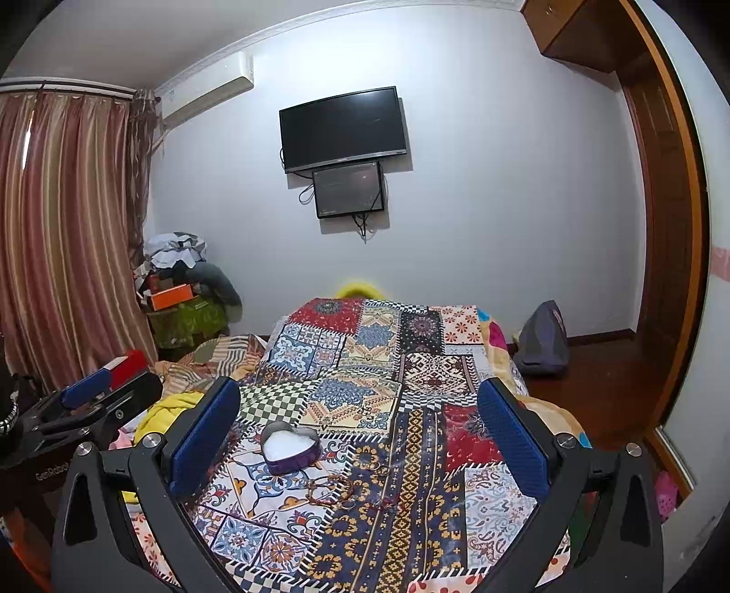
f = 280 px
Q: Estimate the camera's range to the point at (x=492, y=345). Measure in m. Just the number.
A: 0.81
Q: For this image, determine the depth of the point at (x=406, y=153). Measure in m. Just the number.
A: 1.37
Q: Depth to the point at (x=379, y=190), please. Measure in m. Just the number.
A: 1.45
